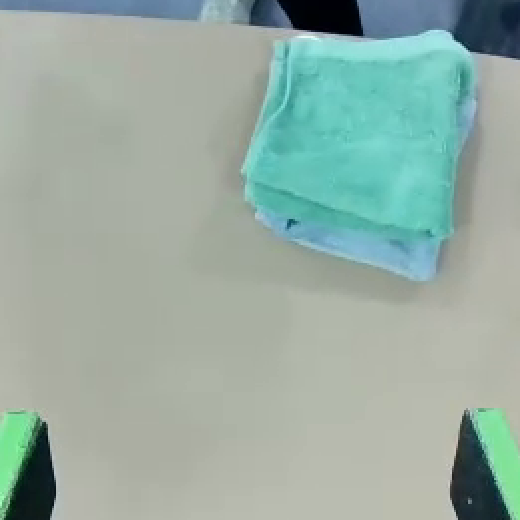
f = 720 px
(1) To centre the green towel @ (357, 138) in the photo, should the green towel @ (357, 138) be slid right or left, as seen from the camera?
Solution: left
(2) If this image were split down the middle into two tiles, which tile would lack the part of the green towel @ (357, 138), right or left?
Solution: left
